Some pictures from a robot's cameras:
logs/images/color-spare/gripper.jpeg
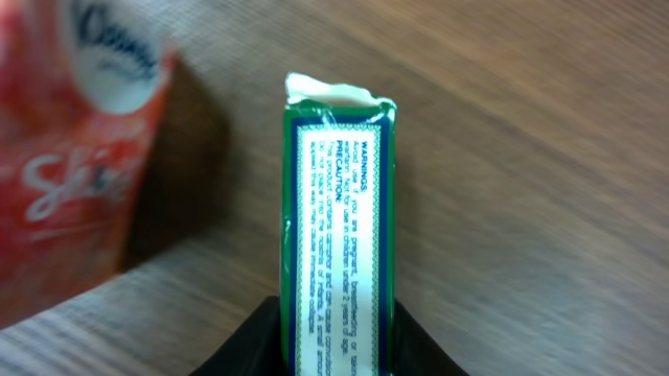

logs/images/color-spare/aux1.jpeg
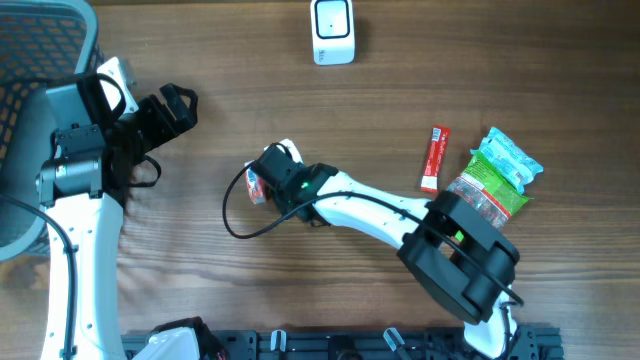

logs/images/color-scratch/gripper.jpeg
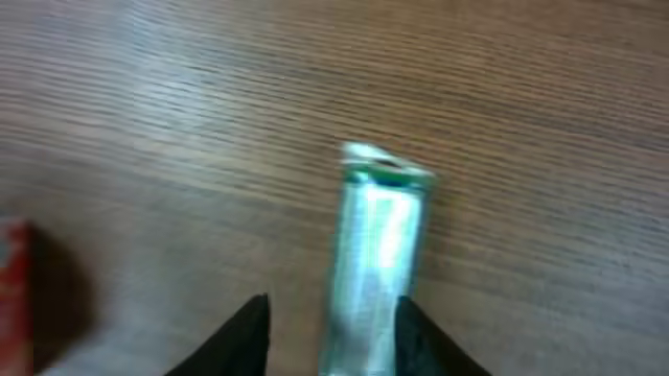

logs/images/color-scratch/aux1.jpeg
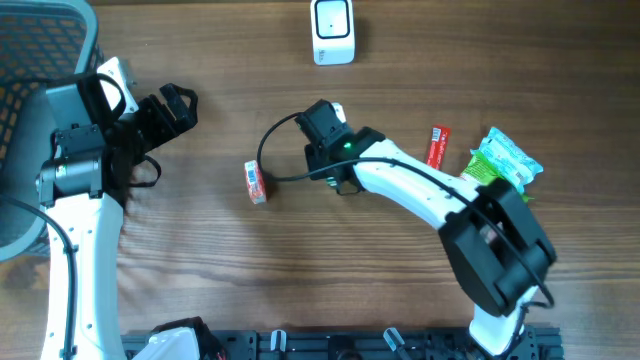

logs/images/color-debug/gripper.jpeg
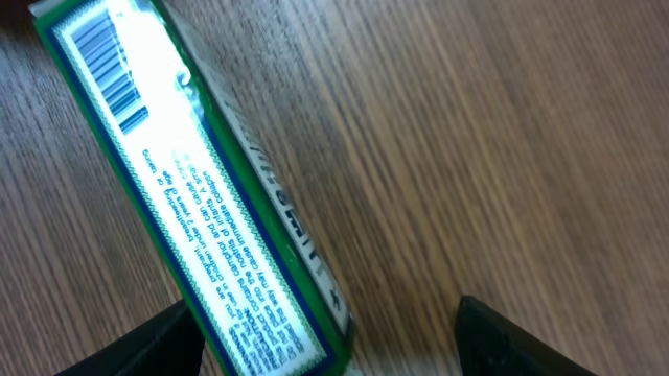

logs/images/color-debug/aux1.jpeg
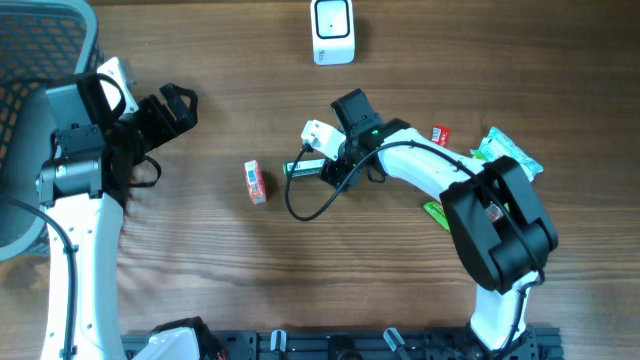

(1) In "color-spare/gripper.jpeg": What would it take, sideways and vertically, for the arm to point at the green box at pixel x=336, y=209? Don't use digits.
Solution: Right by zero centimetres / up by four centimetres
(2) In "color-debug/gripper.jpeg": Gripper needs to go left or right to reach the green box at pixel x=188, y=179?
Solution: Left
